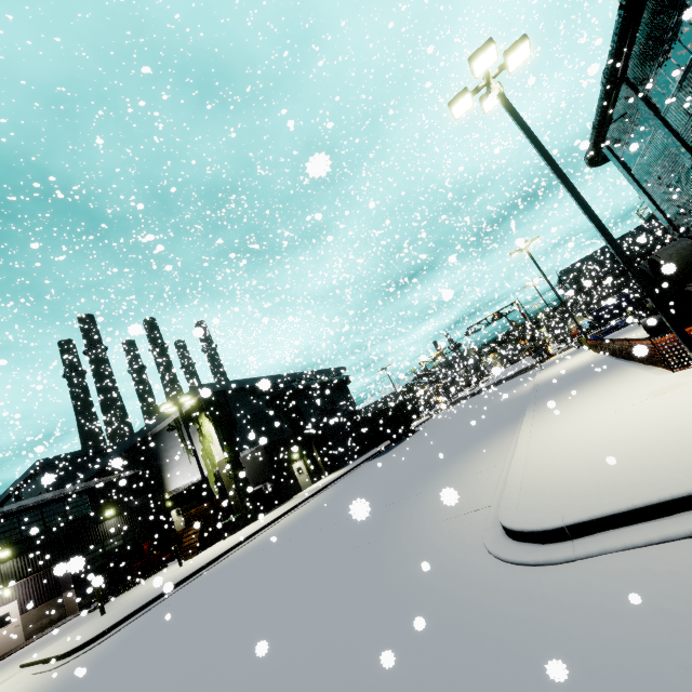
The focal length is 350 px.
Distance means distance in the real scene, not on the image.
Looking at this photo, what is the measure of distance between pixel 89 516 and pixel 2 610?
6.03 m

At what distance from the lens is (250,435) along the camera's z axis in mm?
8258

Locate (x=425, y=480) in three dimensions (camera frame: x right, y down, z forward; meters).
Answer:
(2.90, 4.91, 12.62)

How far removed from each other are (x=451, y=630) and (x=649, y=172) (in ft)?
109

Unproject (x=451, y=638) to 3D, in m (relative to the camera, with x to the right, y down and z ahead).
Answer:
(1.22, 3.39, 4.01)

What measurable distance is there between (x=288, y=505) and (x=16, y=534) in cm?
1715

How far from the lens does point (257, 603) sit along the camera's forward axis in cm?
836

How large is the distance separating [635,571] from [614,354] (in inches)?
671

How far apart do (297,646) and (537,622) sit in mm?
3854

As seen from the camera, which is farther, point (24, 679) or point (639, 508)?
point (24, 679)

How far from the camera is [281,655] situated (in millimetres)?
5457

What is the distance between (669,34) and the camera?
16375mm

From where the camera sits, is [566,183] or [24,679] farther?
[24,679]

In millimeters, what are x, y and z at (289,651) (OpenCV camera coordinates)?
(-898, 4831, 5473)

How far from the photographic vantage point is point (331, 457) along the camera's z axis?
35344mm

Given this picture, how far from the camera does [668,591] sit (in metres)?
3.22

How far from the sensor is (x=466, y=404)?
40.9m

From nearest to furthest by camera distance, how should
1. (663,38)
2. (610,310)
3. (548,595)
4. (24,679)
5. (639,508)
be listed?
(548,595), (639,508), (24,679), (663,38), (610,310)

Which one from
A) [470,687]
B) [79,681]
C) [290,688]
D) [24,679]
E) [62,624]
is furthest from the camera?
[62,624]

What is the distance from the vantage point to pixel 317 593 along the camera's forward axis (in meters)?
7.24

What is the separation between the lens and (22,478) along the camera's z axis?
42.5m

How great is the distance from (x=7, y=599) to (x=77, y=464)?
25622mm
